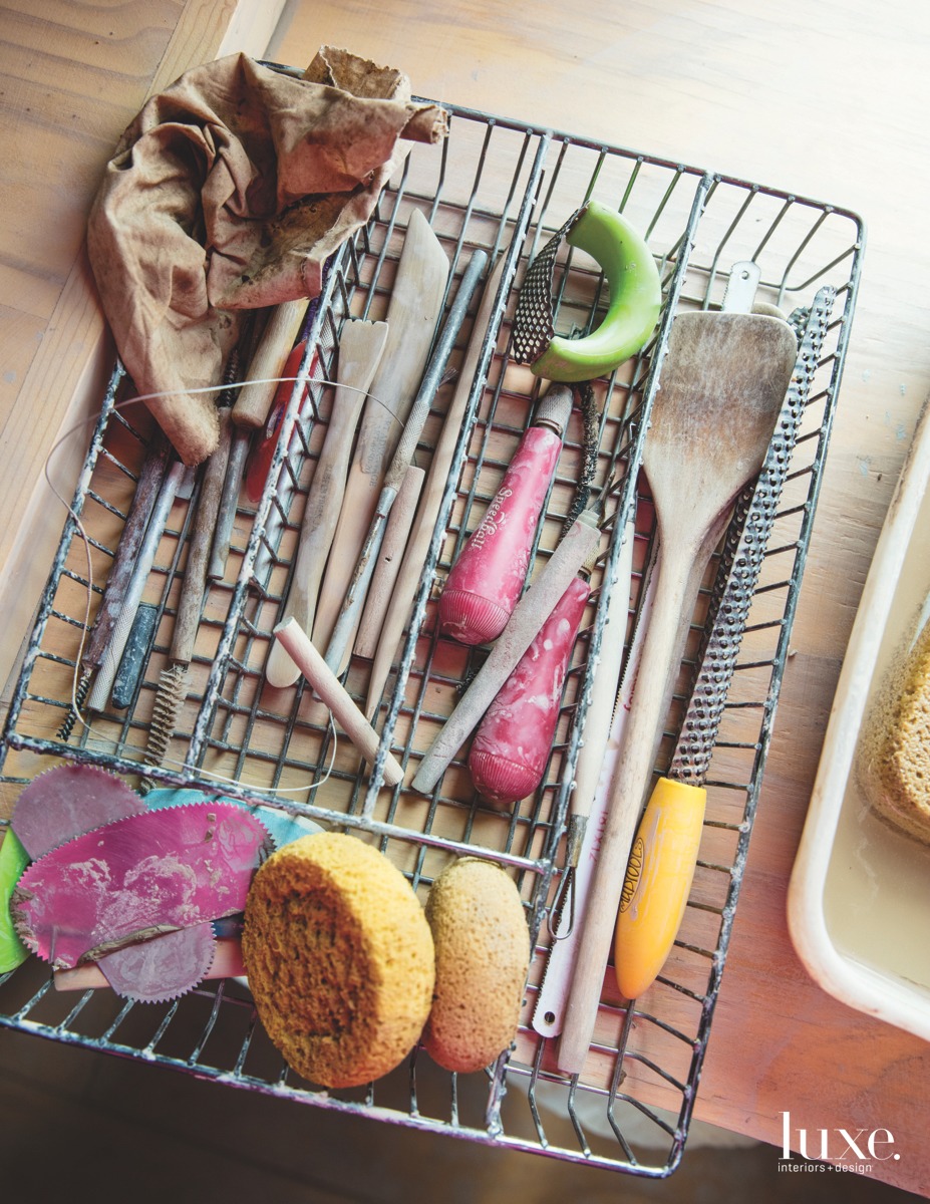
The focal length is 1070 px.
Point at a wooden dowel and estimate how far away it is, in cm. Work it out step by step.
Pixel: (335, 696)
Edge pixels: (282, 622), (399, 784)
Apparent size = sqrt((399 - 282)^2 + (784 - 622)^2) = 200 px
Actual size: about 8.0 cm
Depth = focal length * actual size / apparent size = 1070 * 8.0 / 200 = 42.8 cm
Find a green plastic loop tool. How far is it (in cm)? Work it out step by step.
Pixel: (622, 302)
Edge pixels: (550, 379), (629, 223)
Apparent size = sqrt((629 - 550)^2 + (379 - 223)^2) = 175 px
Actual size: about 7.6 cm
Depth = focal length * actual size / apparent size = 1070 * 7.6 / 175 = 46.5 cm
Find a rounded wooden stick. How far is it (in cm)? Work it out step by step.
Pixel: (327, 484)
Edge pixels: (280, 686), (370, 321)
Apparent size = sqrt((370 - 280)^2 + (686 - 321)^2) = 376 px
Actual size: about 16.4 cm
Depth = focal length * actual size / apparent size = 1070 * 16.4 / 376 = 46.7 cm
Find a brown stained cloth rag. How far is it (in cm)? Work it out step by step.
Pixel: (236, 210)
Edge pixels: (124, 361), (355, 58)
Apparent size = sqrt((355 - 124)^2 + (361 - 58)^2) = 381 px
Actual size: about 15.5 cm
Depth = focal length * actual size / apparent size = 1070 * 15.5 / 381 = 43.5 cm
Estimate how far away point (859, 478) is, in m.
0.513
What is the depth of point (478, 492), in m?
0.494
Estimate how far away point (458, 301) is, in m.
0.481
